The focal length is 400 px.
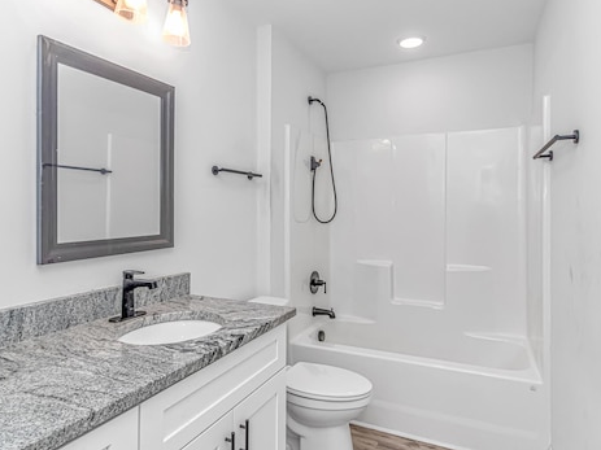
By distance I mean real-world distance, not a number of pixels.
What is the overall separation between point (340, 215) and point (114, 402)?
255cm

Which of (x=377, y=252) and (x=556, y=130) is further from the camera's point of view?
(x=377, y=252)

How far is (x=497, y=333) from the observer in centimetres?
274

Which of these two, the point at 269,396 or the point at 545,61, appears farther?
the point at 545,61

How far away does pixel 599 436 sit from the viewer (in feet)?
4.12

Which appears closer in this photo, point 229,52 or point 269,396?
point 269,396

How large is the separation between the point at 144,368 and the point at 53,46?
3.35ft

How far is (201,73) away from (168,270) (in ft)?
3.12

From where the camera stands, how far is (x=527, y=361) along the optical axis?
2453mm

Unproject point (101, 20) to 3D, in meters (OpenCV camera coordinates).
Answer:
(-0.72, -0.74, 1.39)

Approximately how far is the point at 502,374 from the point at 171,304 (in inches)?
69.3

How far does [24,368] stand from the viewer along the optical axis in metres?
0.96

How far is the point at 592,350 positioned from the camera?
1.31m

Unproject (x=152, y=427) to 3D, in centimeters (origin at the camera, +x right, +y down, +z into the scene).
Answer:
(-34, 47, 94)

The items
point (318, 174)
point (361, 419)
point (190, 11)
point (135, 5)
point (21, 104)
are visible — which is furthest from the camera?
point (318, 174)

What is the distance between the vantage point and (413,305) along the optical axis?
2.96 metres

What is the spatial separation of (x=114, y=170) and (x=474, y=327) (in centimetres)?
248

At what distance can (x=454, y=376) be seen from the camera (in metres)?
2.24

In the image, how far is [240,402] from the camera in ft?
4.23

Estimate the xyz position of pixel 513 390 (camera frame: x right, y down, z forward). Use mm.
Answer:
(1103, 859, 2129)

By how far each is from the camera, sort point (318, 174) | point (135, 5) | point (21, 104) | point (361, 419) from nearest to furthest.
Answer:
point (21, 104) < point (135, 5) < point (361, 419) < point (318, 174)

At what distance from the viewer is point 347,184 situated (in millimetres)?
3200

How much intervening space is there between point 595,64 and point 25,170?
177 centimetres
